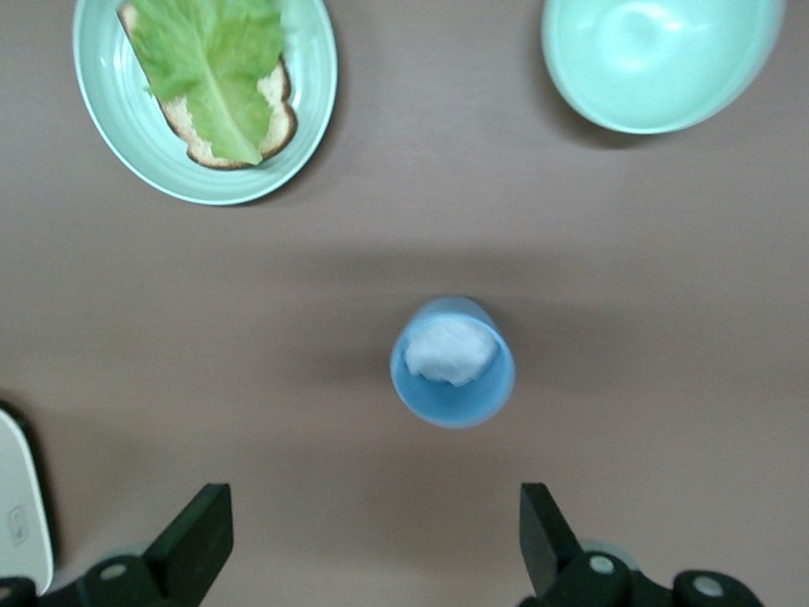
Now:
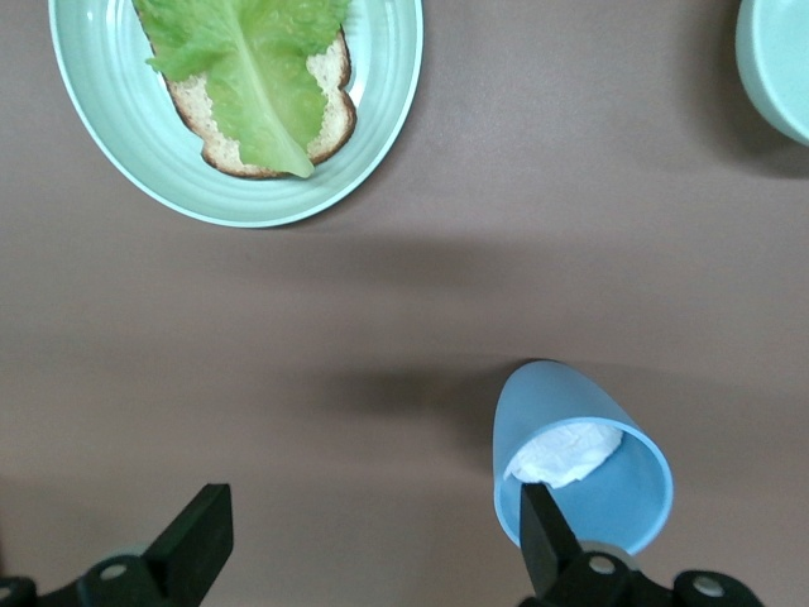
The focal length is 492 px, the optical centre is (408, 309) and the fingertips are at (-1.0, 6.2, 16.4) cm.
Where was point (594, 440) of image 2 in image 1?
[474, 344]
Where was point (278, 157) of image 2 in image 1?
[238, 151]
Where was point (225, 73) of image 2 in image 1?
[199, 95]
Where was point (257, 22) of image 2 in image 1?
[219, 58]
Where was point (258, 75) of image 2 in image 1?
[221, 95]
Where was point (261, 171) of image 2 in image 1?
[230, 163]
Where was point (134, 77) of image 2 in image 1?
[136, 101]
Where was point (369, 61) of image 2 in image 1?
[303, 80]
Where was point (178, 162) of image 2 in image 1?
[170, 160]
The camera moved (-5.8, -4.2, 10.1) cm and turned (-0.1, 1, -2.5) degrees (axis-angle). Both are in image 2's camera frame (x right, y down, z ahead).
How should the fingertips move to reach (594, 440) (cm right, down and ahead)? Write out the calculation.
Same point in image 1: (474, 344)
Lens distortion: small
With the camera's turn undone = (474, 344) rotated by (0.1, -1, 2.5) degrees = (464, 346)
Disparity in x = 464 - 594 = -130 px
Pixels from centre = 464 - 408 = 56 px
Depth = (focal length * move right - pixels from centre * move ahead) / disparity = (492 * (-5.8) - 56 * 10.1) / (-130) = (-2853.6 - 565.6) / (-130) = -3419.2 / (-130) = 26.3 cm
Right of the camera = (x - centre x) * depth / focal length = (594 - 408) * 26.3 / 492 = 9.9 cm
Down from the camera = (y - centre y) * depth / focal length = (440 - 309) * 26.3 / 492 = 7.0 cm
From the fingertips = (right, down, depth) - fingertips = (9.9, 7.0, 26.3) - (-1.0, 6.2, 16.4) = (10.9, 0.8, 9.9) cm
Between the fingers? no
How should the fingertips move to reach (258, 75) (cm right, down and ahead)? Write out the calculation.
Same point in image 1: (221, 95)
Lens distortion: small, but there's too little parallax to triangulate reliably
Depth by eye: about 24.7 cm
Right of the camera: about -7.6 cm
Down from the camera: about -11.9 cm
From the fingertips = (right, down, depth) - fingertips = (-7.6, -11.9, 24.7) - (-1.0, 6.2, 16.4) = (-6.6, -18.1, 8.3) cm
Between the fingers? no
